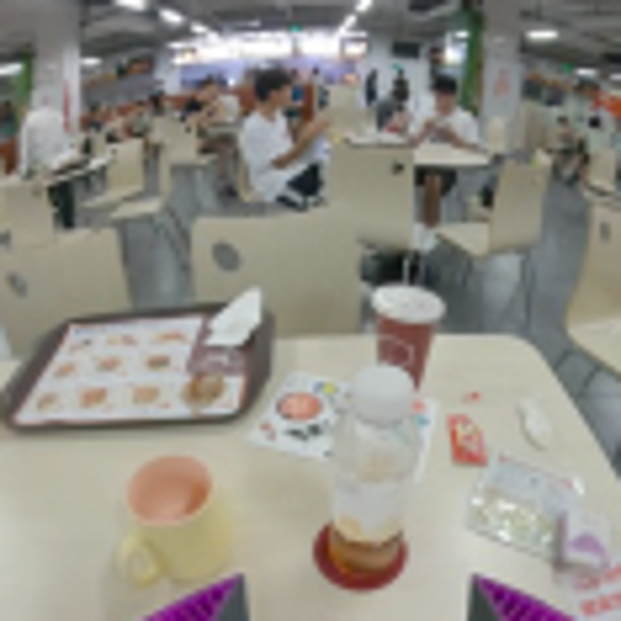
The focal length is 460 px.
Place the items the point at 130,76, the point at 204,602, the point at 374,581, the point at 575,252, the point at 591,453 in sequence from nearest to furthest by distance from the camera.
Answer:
the point at 204,602 → the point at 374,581 → the point at 591,453 → the point at 575,252 → the point at 130,76

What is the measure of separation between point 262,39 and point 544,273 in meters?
6.059

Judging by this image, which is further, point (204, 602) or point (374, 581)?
point (374, 581)

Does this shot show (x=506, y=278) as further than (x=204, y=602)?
Yes

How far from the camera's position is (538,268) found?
3073mm

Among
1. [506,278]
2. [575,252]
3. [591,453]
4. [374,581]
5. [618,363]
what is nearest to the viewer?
[374,581]

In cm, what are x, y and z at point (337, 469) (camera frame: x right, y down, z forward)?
(1.8, 11.5, 32.5)

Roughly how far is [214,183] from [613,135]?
203.04 inches

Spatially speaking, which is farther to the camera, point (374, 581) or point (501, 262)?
point (501, 262)

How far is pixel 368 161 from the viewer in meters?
1.883

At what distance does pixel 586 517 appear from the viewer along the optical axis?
39.0cm

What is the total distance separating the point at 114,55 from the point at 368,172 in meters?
6.869

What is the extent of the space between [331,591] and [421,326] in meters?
0.327

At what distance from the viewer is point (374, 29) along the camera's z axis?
6.639m

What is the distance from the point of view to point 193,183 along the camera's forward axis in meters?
4.712

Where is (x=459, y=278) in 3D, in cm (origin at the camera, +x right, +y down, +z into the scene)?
(92.6, -22.6, 284.0)

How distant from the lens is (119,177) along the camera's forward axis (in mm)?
3293

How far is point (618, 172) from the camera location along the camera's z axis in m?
4.511

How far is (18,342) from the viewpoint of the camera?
962 millimetres

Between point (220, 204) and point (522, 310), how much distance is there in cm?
288.3

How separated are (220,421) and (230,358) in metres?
0.139

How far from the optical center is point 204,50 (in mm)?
6539

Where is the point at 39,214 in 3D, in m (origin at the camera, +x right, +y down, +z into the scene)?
(-1.451, -0.592, 2.145)
